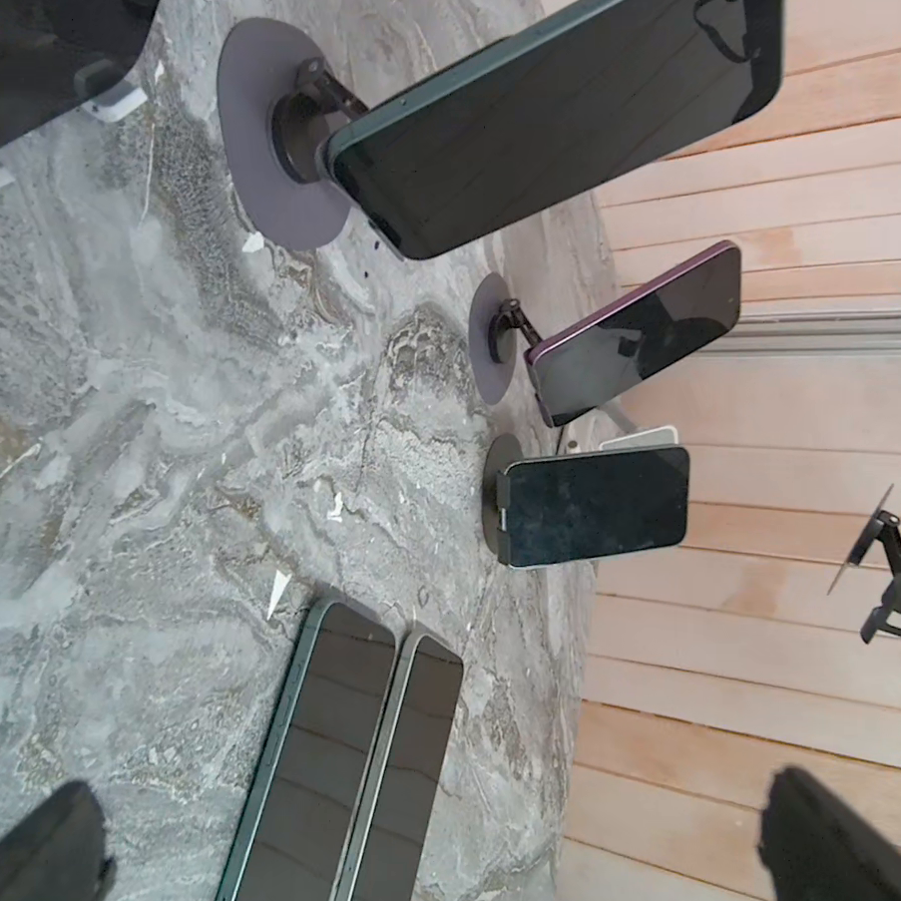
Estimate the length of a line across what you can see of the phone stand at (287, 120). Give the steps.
Actual size ≈ 8.5 cm
Endpoints: (273, 242), (298, 30)
Apparent size = sqrt((298 - 273)^2 + (242 - 30)^2) = 213 px
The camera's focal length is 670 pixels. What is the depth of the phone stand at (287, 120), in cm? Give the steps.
Distance = focal length * actual size / apparent size = 670 * 8.5 / 213 = 26.7 cm
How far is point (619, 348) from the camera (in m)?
0.431
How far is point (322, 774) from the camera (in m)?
0.300
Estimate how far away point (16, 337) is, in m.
0.183
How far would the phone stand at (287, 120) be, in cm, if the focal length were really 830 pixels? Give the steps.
Distance = focal length * actual size / apparent size = 830 * 8.5 / 213 = 33.1 cm
